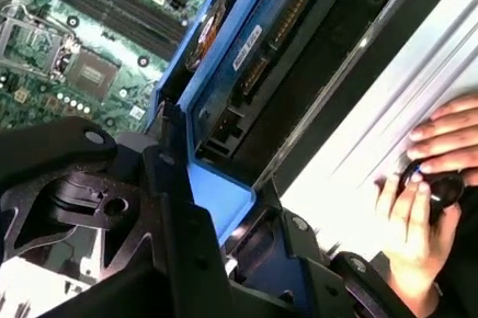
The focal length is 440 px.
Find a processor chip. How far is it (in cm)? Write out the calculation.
Pixel: (93, 74)
Edge pixels: (73, 64), (111, 83)
Apparent size = sqrt((111 - 73)**2 + (83 - 64)**2) = 42 px
Real size ~ 4.0 cm
Depth = focal length * real size / apparent size = 440 * 4.0 / 42 = 41.9 cm
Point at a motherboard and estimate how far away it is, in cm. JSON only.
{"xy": [86, 40], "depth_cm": 41.6}
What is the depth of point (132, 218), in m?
0.11
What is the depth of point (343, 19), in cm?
11.7
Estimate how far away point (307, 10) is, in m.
0.12
